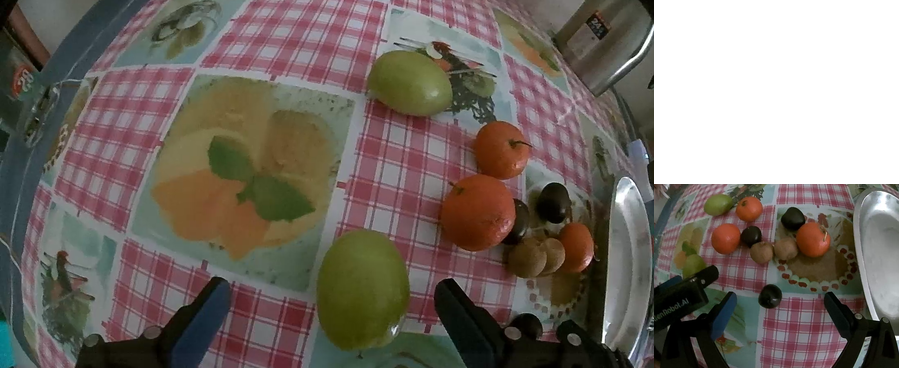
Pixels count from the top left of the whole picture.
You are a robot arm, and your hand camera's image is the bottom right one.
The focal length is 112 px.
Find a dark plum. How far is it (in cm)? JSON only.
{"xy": [770, 296], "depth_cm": 10.6}
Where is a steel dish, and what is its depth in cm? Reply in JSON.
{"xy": [862, 238], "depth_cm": 11.6}
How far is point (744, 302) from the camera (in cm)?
12.9
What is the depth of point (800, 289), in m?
0.123
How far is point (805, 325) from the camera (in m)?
0.111
